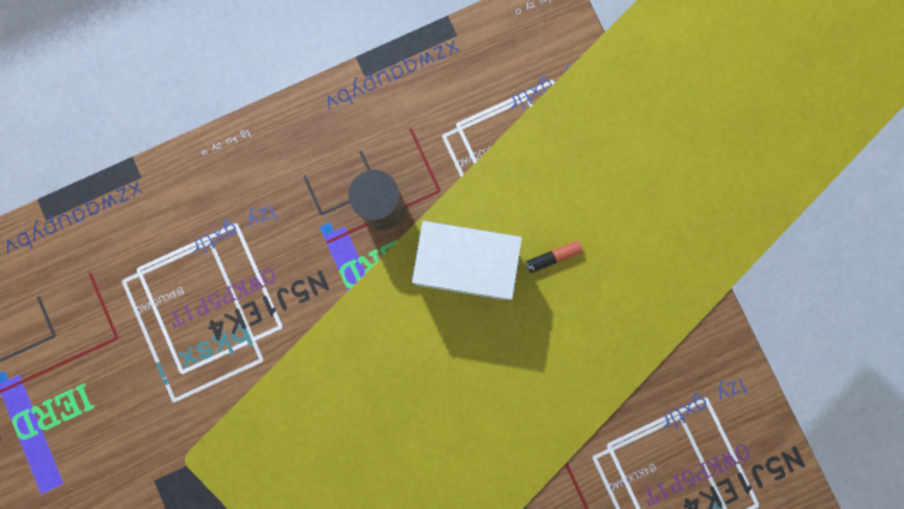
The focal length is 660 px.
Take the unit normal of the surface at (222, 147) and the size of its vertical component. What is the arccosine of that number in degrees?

0

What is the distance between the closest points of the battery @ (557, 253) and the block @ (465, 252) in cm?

1.0

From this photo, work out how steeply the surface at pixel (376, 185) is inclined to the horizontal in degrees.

0

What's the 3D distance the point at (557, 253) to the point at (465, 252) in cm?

8.7

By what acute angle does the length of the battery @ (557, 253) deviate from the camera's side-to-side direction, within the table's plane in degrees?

22

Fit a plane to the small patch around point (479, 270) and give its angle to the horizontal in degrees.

0

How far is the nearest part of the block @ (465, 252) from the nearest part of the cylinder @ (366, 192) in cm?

2.2

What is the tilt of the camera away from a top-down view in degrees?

5

